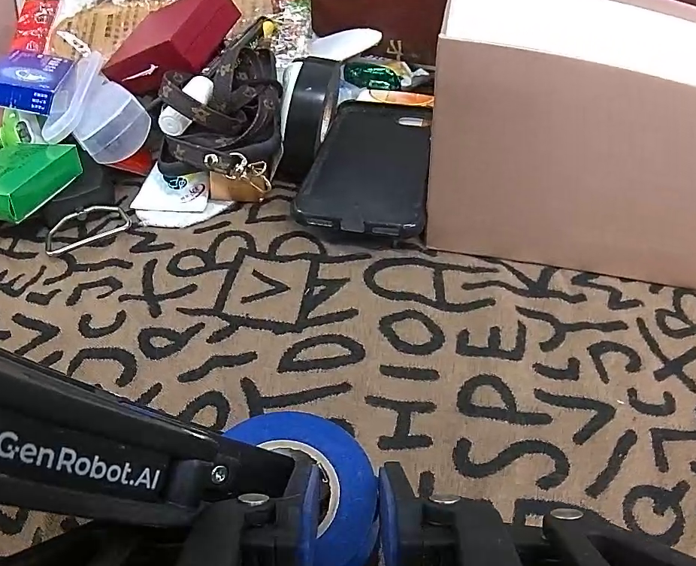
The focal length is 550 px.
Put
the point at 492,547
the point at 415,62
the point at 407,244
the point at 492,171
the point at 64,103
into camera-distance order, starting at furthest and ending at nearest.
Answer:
the point at 415,62 > the point at 64,103 > the point at 407,244 > the point at 492,171 > the point at 492,547

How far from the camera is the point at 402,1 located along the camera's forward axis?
461 millimetres

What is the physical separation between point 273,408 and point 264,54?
0.265m

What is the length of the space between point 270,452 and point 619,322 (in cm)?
20.5

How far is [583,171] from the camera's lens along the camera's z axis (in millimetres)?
248

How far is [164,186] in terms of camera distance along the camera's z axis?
325 mm

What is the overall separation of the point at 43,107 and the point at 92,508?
331 millimetres

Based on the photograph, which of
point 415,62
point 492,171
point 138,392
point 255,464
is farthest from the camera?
point 415,62

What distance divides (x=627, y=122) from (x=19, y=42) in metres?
0.471

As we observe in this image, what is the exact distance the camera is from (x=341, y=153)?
0.333m

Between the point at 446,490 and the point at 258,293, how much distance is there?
0.423ft

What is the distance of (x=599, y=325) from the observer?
0.833ft

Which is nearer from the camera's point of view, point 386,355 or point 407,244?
point 386,355

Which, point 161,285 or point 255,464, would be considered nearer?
point 255,464

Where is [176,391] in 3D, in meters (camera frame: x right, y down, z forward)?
(-0.069, 0.042, 0.215)

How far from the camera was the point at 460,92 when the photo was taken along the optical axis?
23.8 cm

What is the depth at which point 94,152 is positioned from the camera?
305mm

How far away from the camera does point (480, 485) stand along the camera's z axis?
18.6cm

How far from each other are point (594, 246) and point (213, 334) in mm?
195

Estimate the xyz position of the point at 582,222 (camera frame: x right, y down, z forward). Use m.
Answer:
(0.119, -0.033, 0.267)

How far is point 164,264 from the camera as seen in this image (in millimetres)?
279

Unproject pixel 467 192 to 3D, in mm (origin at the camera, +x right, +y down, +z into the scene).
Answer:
(59, -46, 272)

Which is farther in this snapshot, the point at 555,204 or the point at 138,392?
the point at 555,204
